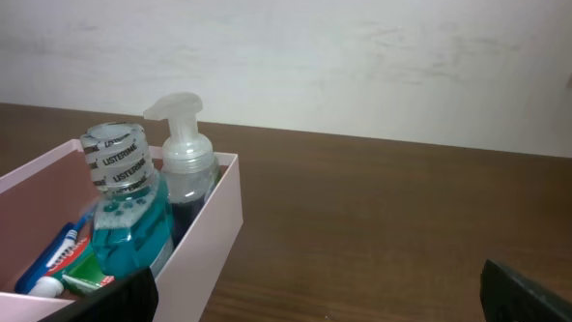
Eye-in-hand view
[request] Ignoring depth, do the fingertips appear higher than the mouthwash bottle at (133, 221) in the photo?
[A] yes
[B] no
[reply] B
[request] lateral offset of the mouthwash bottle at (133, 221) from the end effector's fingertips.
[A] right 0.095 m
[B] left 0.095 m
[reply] B
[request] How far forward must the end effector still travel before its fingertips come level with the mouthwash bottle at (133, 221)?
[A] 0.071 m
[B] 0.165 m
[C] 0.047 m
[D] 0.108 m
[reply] A
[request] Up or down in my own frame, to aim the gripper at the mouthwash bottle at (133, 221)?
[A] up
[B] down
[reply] B
